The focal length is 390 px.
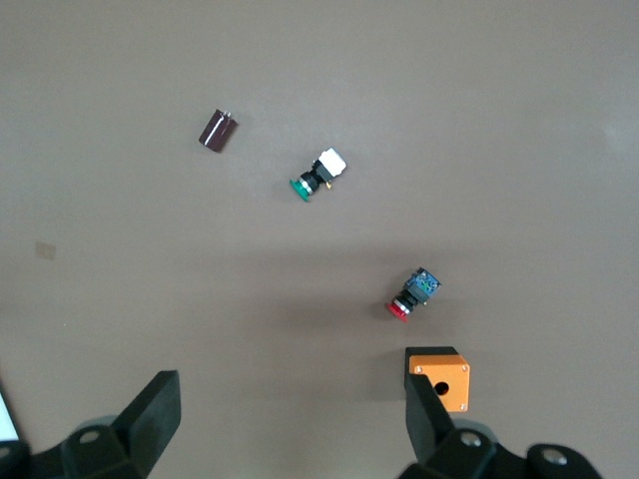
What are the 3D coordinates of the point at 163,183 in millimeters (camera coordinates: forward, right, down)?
(557, -230, -84)

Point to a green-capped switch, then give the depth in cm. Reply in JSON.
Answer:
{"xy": [318, 175], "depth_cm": 53.3}

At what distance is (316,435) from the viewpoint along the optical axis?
61.5 centimetres

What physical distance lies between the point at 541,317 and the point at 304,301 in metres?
0.364

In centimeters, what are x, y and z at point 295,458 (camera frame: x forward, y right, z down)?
(62.0, -4.4, 35.2)

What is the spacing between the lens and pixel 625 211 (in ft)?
1.846

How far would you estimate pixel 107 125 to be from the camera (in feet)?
1.791

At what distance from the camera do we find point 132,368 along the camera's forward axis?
1.966ft

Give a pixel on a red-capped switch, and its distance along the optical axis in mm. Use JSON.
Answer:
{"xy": [411, 295], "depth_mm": 561}

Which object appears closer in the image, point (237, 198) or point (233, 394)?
point (237, 198)

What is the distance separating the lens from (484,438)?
10.2 centimetres

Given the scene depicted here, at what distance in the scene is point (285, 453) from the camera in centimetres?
61.9

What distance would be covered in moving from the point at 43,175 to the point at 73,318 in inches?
8.62

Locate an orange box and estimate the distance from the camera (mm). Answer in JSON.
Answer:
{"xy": [442, 377], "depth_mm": 540}

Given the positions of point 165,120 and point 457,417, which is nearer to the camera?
point 165,120

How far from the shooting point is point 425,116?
0.543m

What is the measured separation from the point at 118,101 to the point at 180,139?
0.101 meters

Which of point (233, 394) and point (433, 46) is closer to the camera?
point (433, 46)

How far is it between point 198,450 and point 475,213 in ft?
1.877

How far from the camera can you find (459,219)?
0.565m
